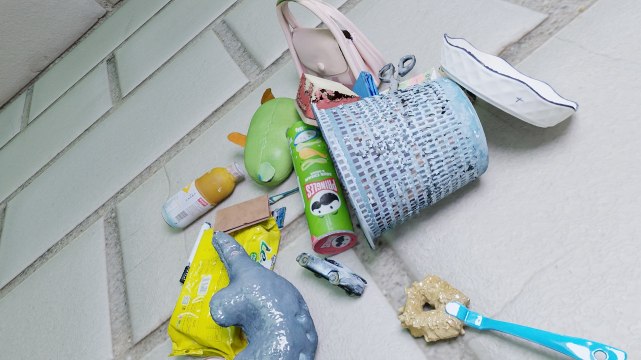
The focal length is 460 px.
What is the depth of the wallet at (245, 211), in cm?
81.3
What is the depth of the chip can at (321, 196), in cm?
76.4
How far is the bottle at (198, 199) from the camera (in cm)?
95.9
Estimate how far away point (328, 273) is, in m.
0.669
